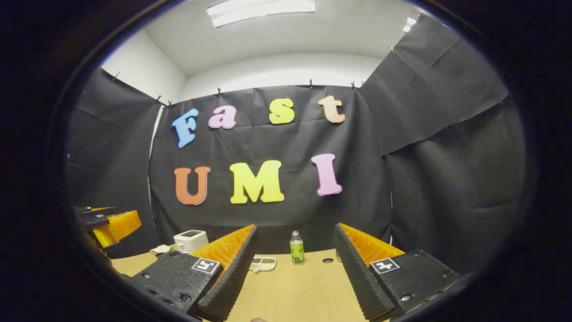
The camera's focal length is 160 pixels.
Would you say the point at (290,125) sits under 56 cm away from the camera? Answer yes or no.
no

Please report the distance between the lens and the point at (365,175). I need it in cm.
Depth: 93.9 cm.

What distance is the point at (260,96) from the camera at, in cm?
The camera is 116.8 cm from the point at (260,96).

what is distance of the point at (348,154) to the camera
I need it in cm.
Roughly 99.8 cm.

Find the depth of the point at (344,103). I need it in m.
Its depth is about 1.116 m.

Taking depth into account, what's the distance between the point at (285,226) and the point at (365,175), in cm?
It's about 65.1 cm.

